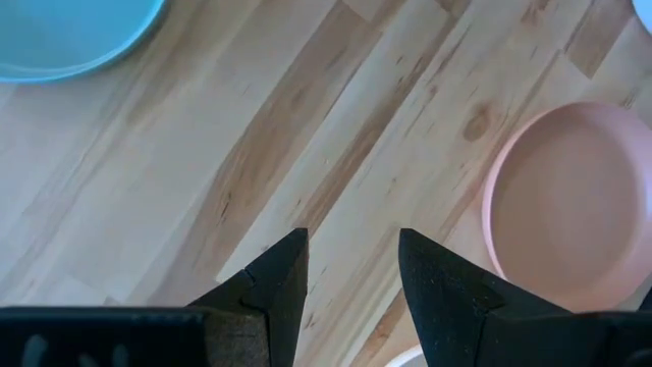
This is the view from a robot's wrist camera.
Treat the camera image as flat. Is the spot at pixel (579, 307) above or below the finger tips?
below
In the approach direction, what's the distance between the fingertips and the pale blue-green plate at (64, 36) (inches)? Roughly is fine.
6
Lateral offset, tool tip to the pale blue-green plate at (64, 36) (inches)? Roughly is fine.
7 to the left
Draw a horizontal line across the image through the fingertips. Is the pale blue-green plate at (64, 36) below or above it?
above
